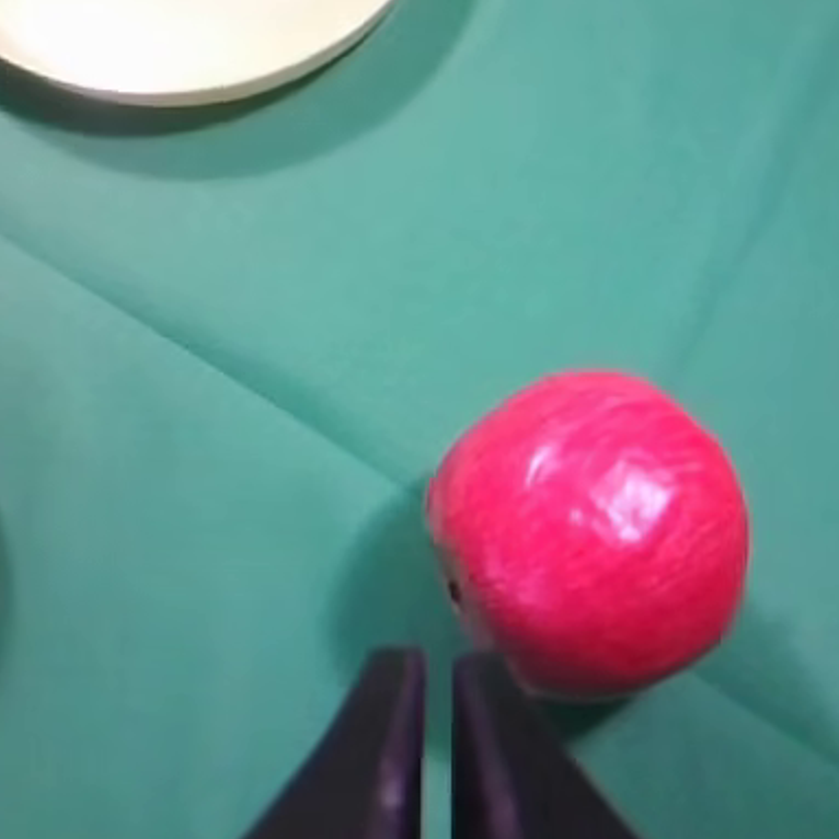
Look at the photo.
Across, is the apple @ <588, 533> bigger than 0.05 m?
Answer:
Yes.
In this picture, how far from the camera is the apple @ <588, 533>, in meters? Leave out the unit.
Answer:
0.225
